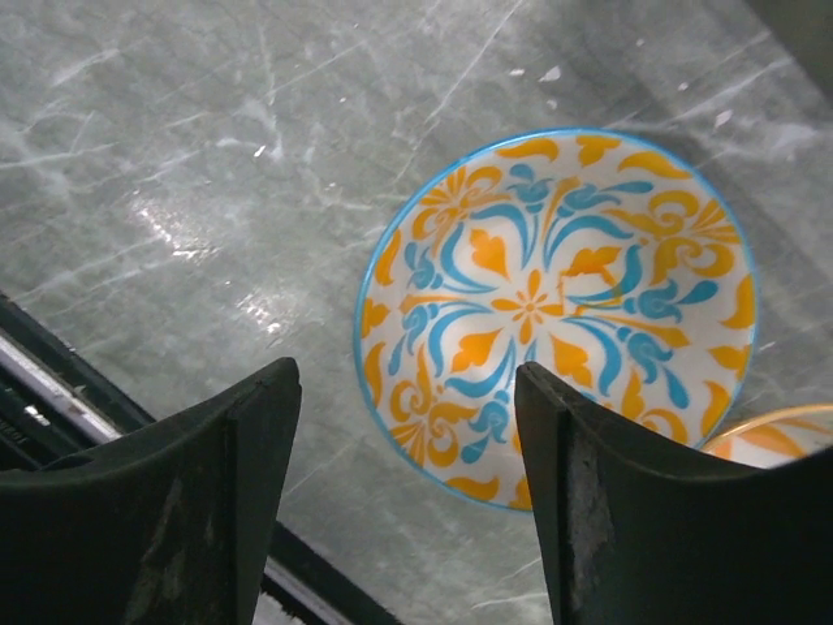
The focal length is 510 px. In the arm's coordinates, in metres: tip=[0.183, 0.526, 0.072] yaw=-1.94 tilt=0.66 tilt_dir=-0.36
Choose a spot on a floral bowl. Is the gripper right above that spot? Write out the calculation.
Floral bowl: pixel (574, 250)
Spot straight below the gripper: (418, 328)
Gap right in the picture ≈ 0.056 m
Gap up in the picture ≈ 0.029 m
Picture right, in the arm's axes = (cos(yaw), sin(yaw)) = (cos(-1.94), sin(-1.94)) = (-0.361, -0.933)
Picture up, in the arm's axes = (-sin(yaw), cos(yaw)) = (0.933, -0.361)
Move = gap right · picture right + gap up · picture up = 0.056 · (-0.361, -0.933) + 0.029 · (0.933, -0.361) = (0.007, -0.063) m
New position = tip + move = (0.183, 0.526) + (0.007, -0.063) = (0.190, 0.463) m
Distance to move = √(0.007² + (-0.063)²) = 0.063 m
Lined up (within 0.02 m)? 0.063 ≥ 0.02, so no
